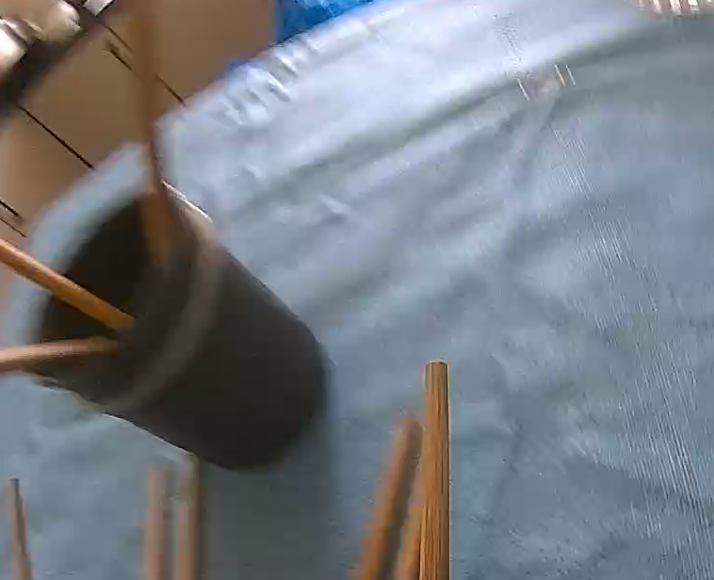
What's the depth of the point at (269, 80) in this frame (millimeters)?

461mm

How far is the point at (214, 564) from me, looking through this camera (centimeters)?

22.0cm

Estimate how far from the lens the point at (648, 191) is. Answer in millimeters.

222mm

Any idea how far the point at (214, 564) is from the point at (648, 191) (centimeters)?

24.3cm

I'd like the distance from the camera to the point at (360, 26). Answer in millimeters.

446mm

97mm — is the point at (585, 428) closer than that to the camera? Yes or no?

No

